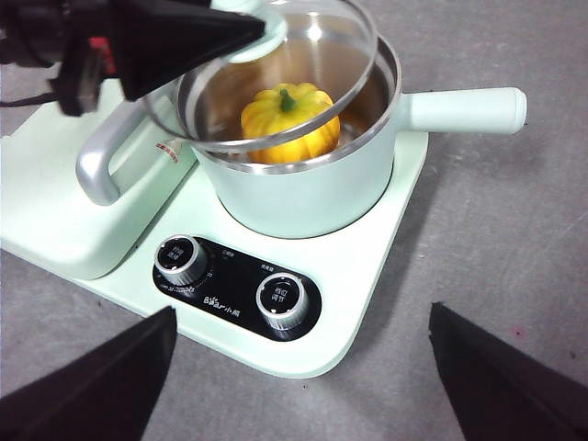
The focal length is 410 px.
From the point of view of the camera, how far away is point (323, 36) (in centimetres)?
31.1

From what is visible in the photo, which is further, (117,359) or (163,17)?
(163,17)

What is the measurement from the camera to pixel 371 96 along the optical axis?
0.991 feet

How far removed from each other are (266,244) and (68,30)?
18.2 cm

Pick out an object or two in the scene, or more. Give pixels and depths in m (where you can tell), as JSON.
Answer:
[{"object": "lid", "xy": [308, 50], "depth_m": 0.325}, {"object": "steamer", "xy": [312, 193], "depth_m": 0.269}, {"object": "yellow-orange pumpkin", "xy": [289, 122]}]

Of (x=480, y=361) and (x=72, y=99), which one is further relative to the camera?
(x=72, y=99)

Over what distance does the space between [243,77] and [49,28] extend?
0.14 m

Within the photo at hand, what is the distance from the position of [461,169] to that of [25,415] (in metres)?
0.39

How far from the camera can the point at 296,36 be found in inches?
12.62

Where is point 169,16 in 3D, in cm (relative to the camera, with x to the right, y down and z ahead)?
(-7.1, -11.0, 22.6)

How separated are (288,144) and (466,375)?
233 mm

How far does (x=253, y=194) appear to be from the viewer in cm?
27.5

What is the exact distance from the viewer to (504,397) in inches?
3.25

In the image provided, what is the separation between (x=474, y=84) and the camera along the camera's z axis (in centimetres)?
45.5

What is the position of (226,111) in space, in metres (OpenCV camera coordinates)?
(-0.060, -0.086, 0.331)

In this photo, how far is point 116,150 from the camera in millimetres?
307

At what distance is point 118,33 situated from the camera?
22.0cm

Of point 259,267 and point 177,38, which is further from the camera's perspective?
point 259,267
